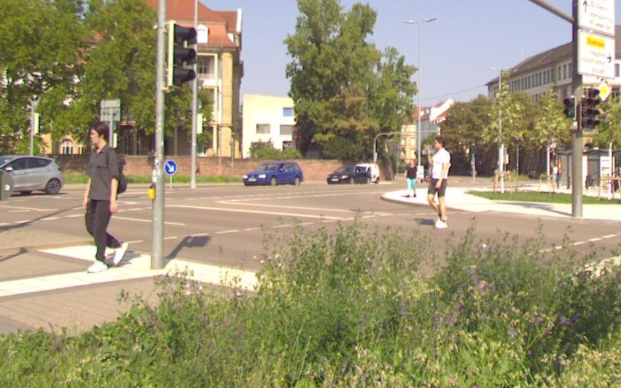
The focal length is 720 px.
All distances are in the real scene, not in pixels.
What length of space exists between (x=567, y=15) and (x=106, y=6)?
61.0 m

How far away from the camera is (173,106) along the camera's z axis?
72917mm

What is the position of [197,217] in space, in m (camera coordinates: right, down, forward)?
(-2.73, 0.53, 18.03)

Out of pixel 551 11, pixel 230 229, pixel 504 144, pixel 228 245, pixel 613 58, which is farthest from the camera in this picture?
pixel 504 144

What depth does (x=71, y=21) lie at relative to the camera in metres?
71.4

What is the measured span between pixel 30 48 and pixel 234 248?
2639 inches

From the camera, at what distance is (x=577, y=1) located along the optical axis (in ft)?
60.5

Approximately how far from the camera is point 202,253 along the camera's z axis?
38.0 ft

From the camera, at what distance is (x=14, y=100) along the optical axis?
70643 mm

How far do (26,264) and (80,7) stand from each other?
2656 inches

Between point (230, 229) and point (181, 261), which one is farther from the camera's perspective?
point (230, 229)

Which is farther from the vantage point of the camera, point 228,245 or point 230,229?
point 230,229

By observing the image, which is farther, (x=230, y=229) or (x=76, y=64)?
(x=76, y=64)

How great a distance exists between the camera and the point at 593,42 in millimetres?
18692

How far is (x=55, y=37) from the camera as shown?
69.0 metres

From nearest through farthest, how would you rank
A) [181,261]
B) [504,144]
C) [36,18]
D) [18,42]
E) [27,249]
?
[181,261], [27,249], [504,144], [36,18], [18,42]

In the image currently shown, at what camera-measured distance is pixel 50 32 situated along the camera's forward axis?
68657 mm

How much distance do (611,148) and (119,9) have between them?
175 ft

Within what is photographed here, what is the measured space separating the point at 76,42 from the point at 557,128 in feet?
156

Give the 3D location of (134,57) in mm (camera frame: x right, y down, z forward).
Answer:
(-17210, -13253, 71913)

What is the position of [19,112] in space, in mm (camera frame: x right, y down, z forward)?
(-27832, -7760, 71057)

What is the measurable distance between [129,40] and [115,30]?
158cm

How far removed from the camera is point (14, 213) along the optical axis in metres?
19.8
